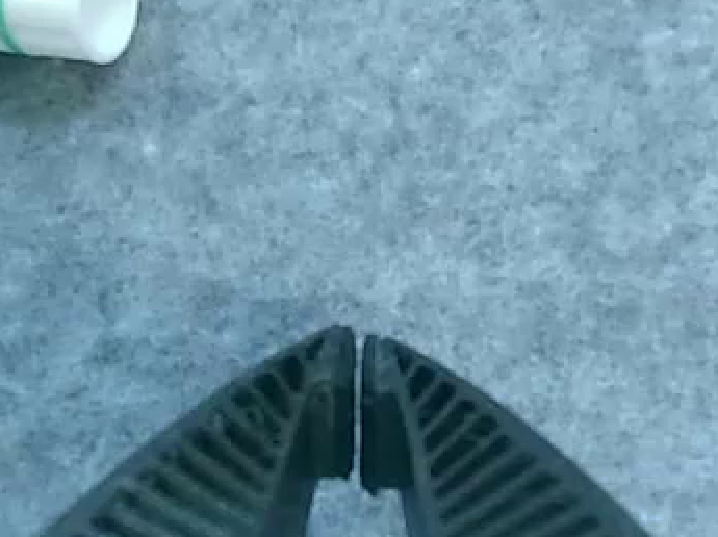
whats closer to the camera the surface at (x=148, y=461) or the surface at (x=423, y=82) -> Pretty sure it's the surface at (x=148, y=461).
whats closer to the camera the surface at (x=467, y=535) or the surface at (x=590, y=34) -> Pretty sure it's the surface at (x=467, y=535).
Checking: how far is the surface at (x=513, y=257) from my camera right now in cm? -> The camera is 14.0 cm from the surface at (x=513, y=257).
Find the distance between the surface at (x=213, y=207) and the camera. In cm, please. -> Estimated at 14.8 cm.
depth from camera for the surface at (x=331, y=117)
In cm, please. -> Maybe 14.7 cm.
